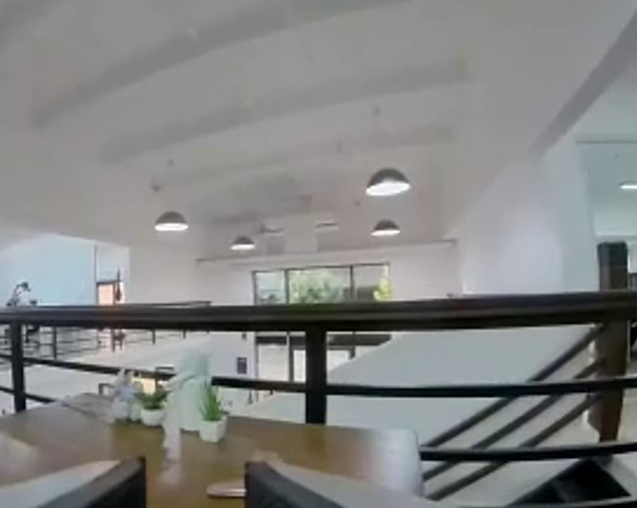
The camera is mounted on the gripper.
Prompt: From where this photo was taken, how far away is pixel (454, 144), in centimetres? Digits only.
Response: 514

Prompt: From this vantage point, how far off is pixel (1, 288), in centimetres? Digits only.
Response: 397

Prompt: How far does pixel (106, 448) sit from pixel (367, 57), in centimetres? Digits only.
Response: 422

